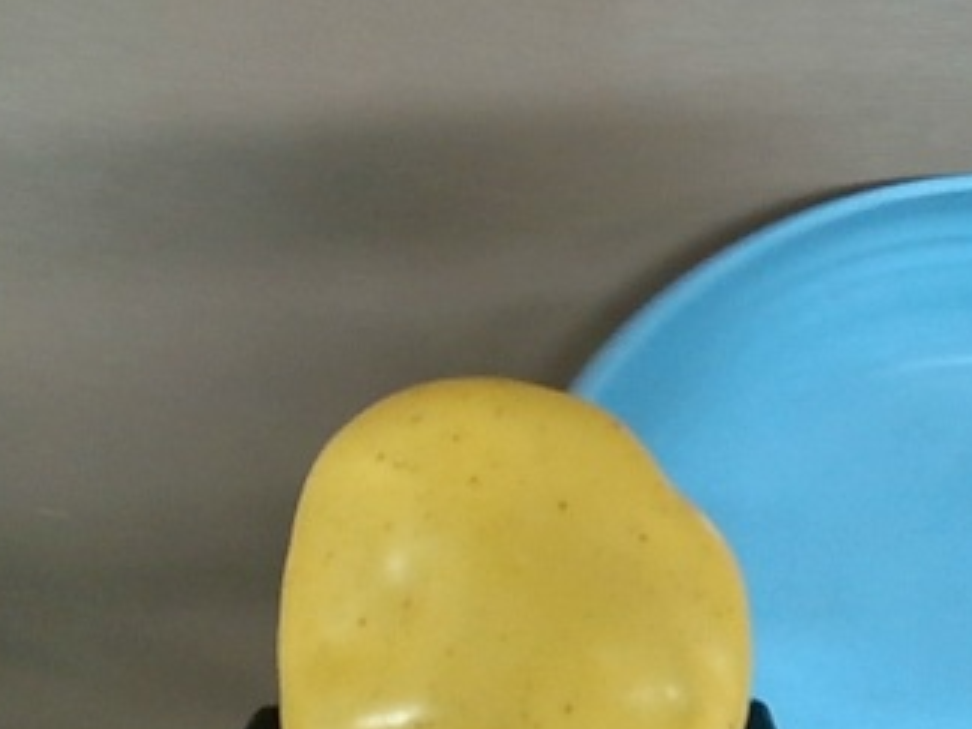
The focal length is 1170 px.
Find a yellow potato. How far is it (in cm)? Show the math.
Position in the image: (511, 652)
Edges: (283, 714), (745, 714)
Size in pixels = 745 - 283 = 462 px
True size ≈ 5.2 cm
Distance from the camera = focal length * true size / size in pixels = 1170 * 5.2 / 462 = 13.2 cm
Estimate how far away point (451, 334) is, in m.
0.26
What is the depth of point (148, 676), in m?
0.28
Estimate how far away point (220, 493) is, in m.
0.27
